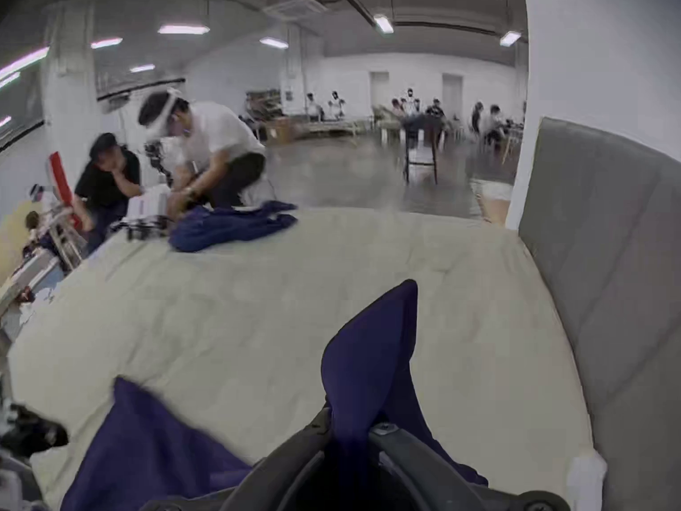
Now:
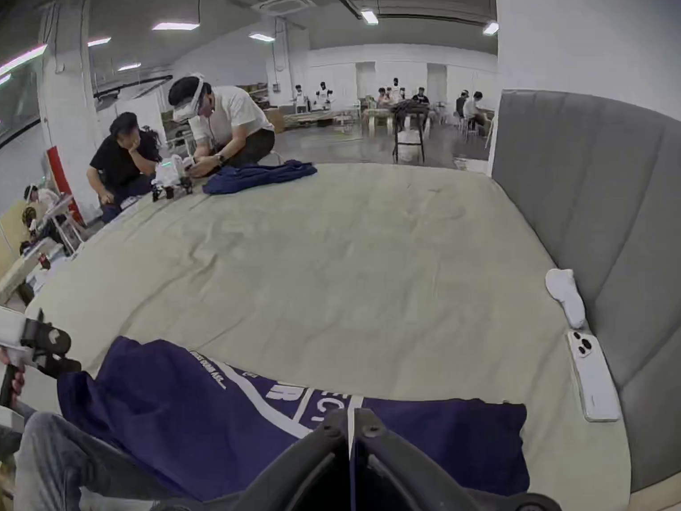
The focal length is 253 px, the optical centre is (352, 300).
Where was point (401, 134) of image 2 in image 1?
[412, 152]
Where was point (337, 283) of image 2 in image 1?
hidden
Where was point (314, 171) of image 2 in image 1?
[293, 221]
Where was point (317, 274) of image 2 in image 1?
[251, 452]
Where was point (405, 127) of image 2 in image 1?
[418, 143]
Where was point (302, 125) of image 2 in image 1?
[314, 135]
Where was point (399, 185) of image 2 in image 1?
[396, 256]
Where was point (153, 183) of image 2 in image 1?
[125, 220]
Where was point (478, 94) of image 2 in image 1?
[495, 108]
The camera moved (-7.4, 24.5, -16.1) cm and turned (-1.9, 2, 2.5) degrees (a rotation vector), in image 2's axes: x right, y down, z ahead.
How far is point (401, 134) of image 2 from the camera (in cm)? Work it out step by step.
Same point in image 1: (412, 152)
Lens distortion: too large to triangulate
Estimated depth ≈ 256.8 cm
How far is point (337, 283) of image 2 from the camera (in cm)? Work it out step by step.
Same point in image 1: hidden, so can't triangulate
Estimated depth ≈ 42.5 cm
